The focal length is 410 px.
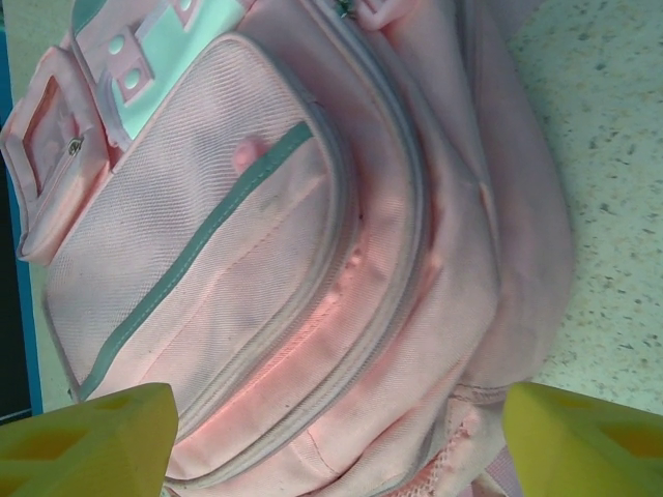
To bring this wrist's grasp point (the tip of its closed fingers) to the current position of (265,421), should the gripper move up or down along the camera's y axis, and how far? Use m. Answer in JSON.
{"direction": "down", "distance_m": 0.044}

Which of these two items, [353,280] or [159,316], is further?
[159,316]

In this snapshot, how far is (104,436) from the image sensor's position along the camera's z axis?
6.8cm

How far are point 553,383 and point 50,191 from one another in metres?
0.340

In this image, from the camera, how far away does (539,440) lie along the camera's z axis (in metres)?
0.079

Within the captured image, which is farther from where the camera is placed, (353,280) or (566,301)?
(566,301)

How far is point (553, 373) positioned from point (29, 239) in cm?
35.1

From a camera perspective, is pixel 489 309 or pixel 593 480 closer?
pixel 593 480

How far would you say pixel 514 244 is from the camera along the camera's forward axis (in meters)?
0.181

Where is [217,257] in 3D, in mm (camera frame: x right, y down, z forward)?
(-51, 2, 178)

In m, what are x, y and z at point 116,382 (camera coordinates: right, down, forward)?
(-0.124, 0.074, 0.230)

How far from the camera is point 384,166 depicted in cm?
15.7

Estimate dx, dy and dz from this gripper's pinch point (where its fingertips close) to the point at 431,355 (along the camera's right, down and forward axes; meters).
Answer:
(0.038, 0.006, 0.067)

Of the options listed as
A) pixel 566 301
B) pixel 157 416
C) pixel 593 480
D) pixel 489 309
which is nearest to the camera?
pixel 593 480

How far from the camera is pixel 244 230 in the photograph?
0.171 metres

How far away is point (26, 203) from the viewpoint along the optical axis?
0.302m

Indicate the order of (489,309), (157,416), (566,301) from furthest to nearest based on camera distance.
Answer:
(566,301) > (489,309) > (157,416)

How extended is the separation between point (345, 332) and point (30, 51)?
64.5cm

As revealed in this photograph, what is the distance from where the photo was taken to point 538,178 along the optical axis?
18.9cm

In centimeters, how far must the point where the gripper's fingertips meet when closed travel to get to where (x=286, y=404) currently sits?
9.7

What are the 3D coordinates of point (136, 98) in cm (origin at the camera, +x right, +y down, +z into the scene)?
(-12.3, -9.6, 25.2)

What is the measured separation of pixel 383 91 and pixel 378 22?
41 mm

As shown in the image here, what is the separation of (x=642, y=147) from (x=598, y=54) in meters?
0.050

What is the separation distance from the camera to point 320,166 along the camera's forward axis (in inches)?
6.17

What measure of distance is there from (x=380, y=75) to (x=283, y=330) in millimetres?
113

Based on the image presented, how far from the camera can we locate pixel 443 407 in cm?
17.5

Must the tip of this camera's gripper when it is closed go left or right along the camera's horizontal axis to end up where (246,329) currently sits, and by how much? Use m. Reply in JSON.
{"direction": "left", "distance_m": 0.039}
